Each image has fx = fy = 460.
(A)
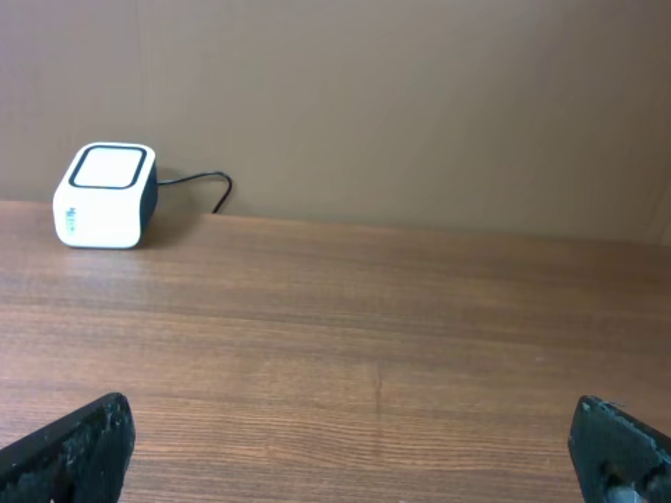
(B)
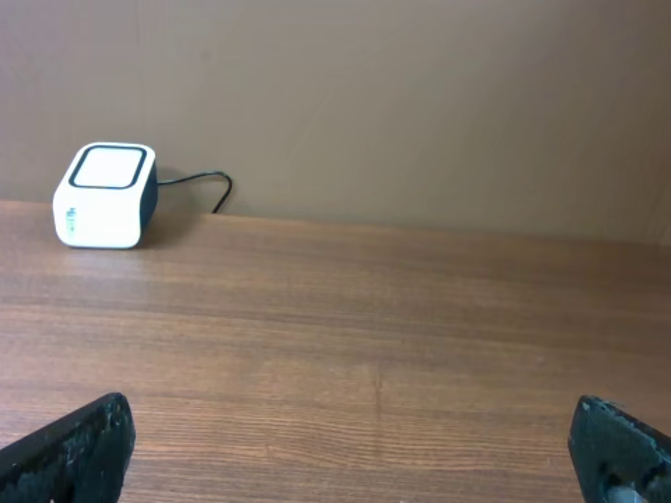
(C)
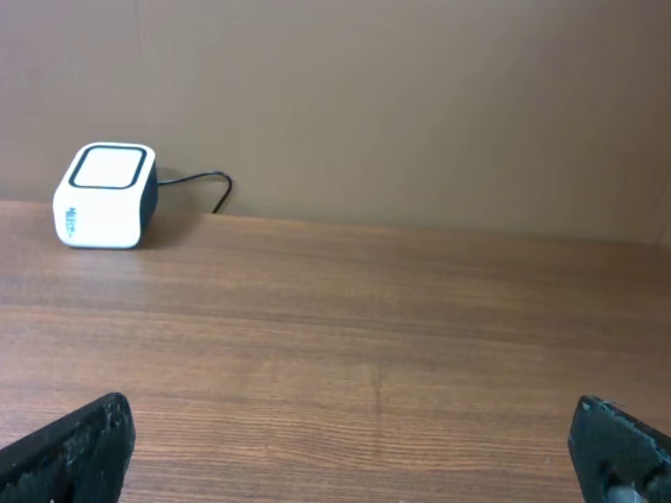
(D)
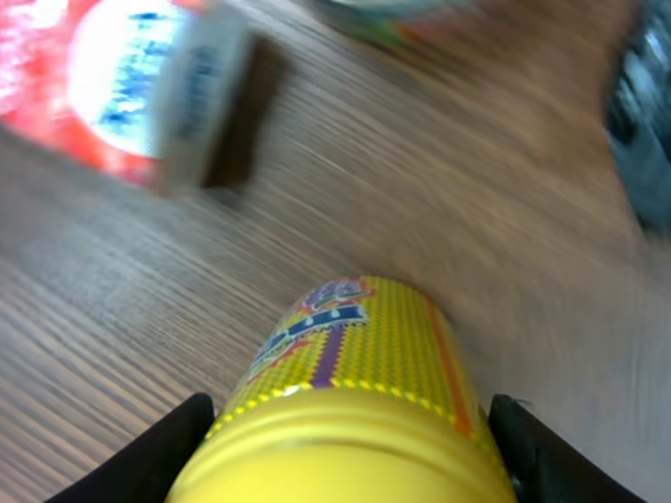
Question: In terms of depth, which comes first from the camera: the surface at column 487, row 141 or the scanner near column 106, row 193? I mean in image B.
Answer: the scanner near column 106, row 193

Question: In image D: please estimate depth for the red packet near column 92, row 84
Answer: 10.8 centimetres

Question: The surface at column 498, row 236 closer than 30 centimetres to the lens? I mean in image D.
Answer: yes

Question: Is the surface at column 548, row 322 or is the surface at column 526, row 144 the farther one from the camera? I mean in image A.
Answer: the surface at column 526, row 144

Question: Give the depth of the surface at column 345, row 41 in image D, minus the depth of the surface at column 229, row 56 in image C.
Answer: -42.5 centimetres

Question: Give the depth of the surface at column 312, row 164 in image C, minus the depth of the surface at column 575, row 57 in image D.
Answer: 49.8 centimetres

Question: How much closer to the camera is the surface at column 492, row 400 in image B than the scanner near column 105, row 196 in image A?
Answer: 14.5 centimetres

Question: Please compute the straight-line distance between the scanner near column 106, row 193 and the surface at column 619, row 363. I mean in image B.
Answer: 54.5 centimetres

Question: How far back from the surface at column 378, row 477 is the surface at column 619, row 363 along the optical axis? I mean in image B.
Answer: 12.2 centimetres

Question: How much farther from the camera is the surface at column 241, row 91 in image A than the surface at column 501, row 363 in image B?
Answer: 18.3 centimetres

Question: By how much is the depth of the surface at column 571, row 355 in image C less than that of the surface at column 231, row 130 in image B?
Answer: 18.7 centimetres

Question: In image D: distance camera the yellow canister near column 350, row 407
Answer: 6.3 centimetres

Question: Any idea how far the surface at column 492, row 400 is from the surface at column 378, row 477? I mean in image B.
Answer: 12.1 centimetres

